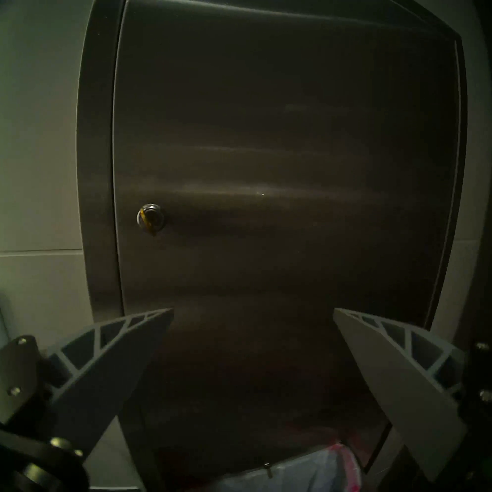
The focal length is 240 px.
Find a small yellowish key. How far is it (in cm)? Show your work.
Position in the image: (143, 216)
Opposite edges: (140, 209), (153, 235)
Size in pixels = sqrt((153 - 140)^2 + (235 - 209)^2) = 29 px
Real size ≈ 2.2 cm
Distance = focal length * real size / size in pixels = 240 * 2.2 / 29 = 18.2 cm
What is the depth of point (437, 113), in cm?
24.7
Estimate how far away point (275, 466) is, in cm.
43.0
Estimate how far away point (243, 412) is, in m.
0.26
